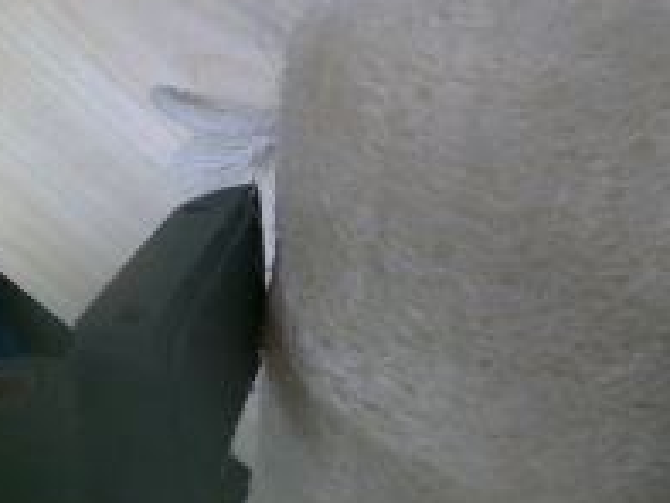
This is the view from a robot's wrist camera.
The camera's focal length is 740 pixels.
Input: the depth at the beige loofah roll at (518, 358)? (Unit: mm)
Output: The beige loofah roll at (518, 358) sits about 75 mm away.
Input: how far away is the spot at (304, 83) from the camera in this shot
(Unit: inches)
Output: Roughly 3.1 in.
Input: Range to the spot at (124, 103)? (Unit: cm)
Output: 14.9 cm.
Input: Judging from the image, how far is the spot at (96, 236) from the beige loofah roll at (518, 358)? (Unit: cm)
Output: Straight line: 11.3 cm.
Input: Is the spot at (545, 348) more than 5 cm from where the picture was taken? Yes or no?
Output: yes
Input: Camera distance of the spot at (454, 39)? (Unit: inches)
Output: Maybe 2.7 in.
